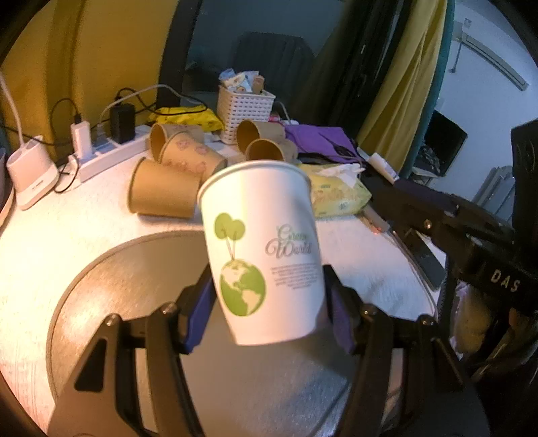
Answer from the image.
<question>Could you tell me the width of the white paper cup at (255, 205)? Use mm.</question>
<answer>56 millimeters wide.</answer>
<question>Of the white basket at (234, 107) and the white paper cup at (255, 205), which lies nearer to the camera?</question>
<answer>Looks like the white paper cup.</answer>
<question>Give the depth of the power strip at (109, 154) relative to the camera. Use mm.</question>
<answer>It's about 259 millimeters away.</answer>
